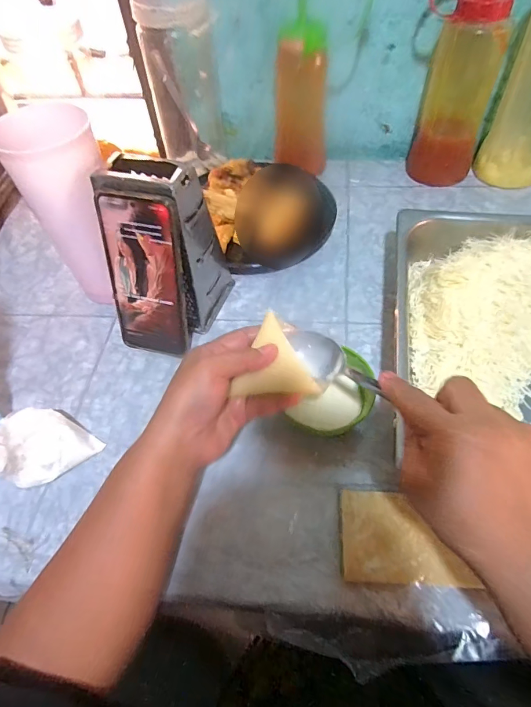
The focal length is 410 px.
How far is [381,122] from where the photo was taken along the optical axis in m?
0.616

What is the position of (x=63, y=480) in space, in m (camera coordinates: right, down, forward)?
(-0.187, 0.119, 0.378)

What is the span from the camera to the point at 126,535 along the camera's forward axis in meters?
0.283

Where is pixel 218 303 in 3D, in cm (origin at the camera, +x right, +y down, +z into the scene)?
(-5.6, -5.8, 49.7)

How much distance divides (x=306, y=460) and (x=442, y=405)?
0.514 feet

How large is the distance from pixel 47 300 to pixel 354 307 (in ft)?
1.215

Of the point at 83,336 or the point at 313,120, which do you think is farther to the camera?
the point at 313,120

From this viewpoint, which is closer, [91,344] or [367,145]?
[91,344]

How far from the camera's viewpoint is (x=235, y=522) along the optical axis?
0.343 meters

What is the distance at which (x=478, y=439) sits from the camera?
223 mm

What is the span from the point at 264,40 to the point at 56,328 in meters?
0.461

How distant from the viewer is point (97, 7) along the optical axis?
60.0 cm

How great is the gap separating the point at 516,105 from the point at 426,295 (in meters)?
0.293

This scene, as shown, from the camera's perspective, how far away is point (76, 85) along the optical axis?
630 millimetres

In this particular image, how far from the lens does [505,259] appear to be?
429 millimetres

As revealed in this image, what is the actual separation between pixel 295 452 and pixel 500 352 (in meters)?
0.222

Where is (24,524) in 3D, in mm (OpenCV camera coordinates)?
(-214, 153, 360)

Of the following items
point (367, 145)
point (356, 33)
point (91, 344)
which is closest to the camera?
point (91, 344)

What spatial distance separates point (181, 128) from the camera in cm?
61.9

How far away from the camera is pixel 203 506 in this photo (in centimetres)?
35.5

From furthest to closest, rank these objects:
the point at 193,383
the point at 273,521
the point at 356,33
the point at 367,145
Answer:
1. the point at 367,145
2. the point at 356,33
3. the point at 273,521
4. the point at 193,383

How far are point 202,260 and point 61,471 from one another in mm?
244

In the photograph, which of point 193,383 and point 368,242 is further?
point 368,242
